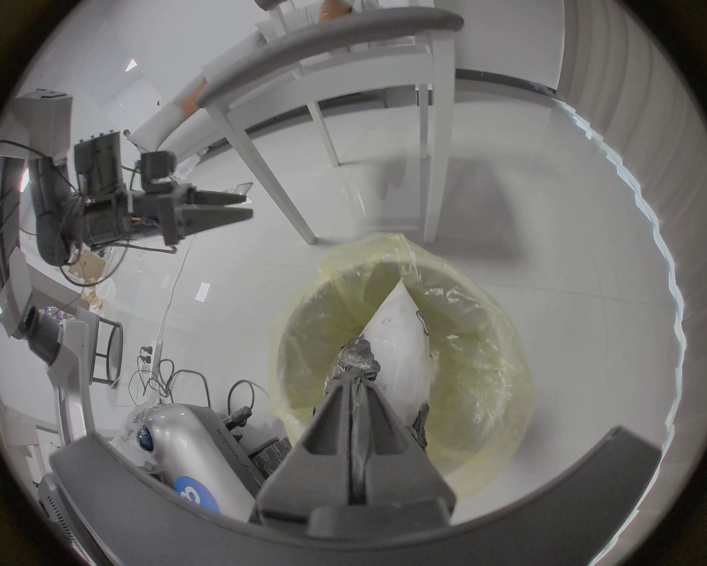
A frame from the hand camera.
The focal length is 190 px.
Between the surface at (493, 206) and the surface at (322, 289), the greater distance from the camera belongs to the surface at (493, 206).
Straight-line distance, the surface at (288, 422) to the surface at (322, 289): 143 millimeters.
The direct distance between the surface at (493, 206) and the surface at (414, 232) works out to 257 millimeters.
Of the surface at (339, 227) and the surface at (505, 357), the one nearer the lens is the surface at (505, 357).
The camera is separated from the surface at (336, 286) by 216 millimeters.
Seen from the camera, of the surface at (414, 232) and the surface at (288, 422) the further one is the surface at (414, 232).
From the surface at (339, 227) to the surface at (336, 286) it is 373 millimeters.
